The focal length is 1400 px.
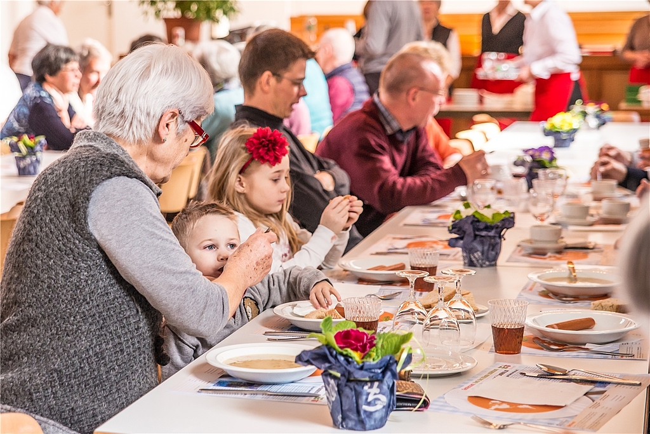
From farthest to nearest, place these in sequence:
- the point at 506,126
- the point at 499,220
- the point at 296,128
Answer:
the point at 506,126 > the point at 296,128 > the point at 499,220

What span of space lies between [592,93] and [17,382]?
16639 mm

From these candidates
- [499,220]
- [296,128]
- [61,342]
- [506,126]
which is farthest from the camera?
[506,126]

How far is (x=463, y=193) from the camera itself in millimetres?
6950

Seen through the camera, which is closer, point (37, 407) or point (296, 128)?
point (37, 407)

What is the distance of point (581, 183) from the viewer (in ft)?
24.4

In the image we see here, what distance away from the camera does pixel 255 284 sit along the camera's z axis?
3364 mm

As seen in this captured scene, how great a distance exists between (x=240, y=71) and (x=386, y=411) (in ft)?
13.1

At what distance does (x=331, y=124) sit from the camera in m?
11.1

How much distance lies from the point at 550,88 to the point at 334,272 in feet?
33.9

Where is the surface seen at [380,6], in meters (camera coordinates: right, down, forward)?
(0.53, -2.01, 13.35)

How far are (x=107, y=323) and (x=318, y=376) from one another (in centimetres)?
51

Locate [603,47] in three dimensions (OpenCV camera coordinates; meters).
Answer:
(3.77, -2.28, 18.94)

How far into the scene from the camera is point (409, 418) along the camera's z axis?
7.48 feet

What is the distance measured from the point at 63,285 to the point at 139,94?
476 millimetres

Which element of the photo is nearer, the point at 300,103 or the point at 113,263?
the point at 113,263

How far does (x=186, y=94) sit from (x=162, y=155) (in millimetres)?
162

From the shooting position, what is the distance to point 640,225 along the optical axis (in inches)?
42.8

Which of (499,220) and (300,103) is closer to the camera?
(499,220)

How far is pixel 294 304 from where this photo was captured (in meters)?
3.50

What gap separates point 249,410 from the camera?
2.35 meters

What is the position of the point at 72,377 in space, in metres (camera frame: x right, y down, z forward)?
(-0.51, 0.33, 2.85)

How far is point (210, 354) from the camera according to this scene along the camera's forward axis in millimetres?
2808
